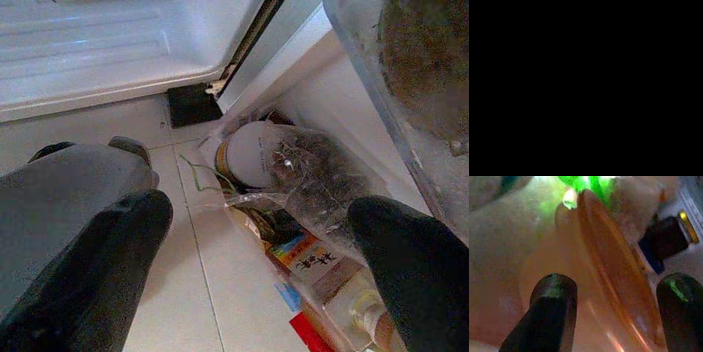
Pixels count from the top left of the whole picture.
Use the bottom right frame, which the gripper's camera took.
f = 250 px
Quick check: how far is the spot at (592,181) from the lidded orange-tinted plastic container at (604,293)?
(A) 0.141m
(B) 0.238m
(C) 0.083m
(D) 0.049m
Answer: B
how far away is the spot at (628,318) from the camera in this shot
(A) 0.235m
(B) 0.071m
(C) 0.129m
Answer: C
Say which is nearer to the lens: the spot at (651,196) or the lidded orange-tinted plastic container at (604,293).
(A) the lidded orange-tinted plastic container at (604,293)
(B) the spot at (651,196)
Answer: A
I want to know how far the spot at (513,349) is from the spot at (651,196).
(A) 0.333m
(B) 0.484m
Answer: A
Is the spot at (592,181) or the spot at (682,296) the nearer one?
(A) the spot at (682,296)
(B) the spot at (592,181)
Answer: A
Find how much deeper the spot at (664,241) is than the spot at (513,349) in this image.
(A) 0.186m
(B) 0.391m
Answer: B
